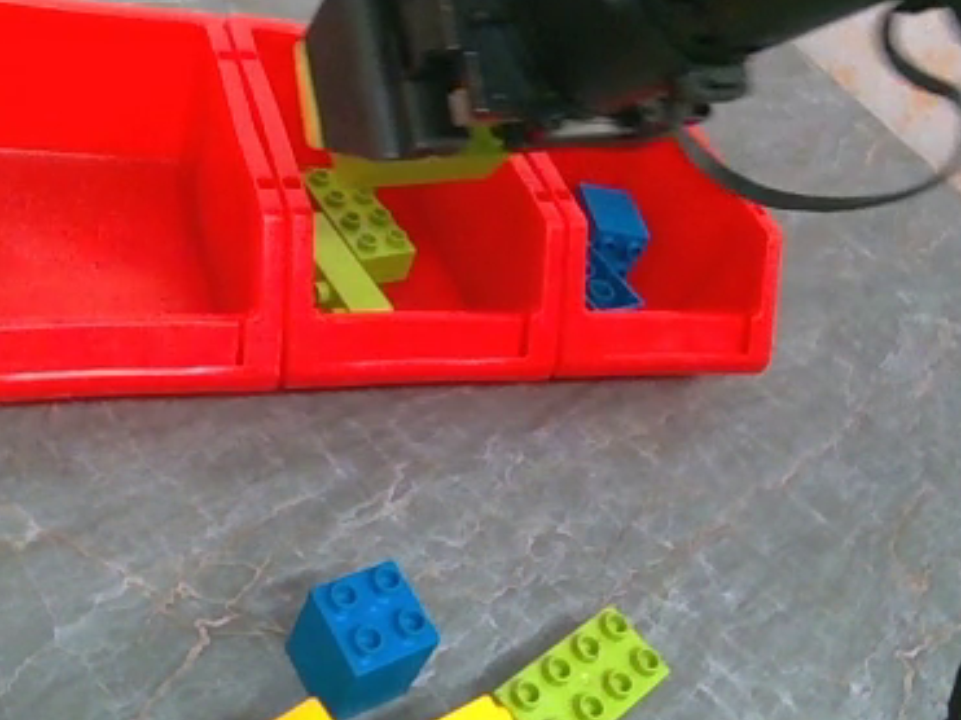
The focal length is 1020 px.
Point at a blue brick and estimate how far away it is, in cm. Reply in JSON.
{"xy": [363, 638], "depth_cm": 31.2}
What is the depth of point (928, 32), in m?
0.836
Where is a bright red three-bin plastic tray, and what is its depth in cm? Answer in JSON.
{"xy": [120, 218], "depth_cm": 46.1}
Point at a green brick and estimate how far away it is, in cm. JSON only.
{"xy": [604, 669], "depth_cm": 35.2}
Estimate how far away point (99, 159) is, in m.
0.484
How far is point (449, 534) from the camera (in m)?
0.397
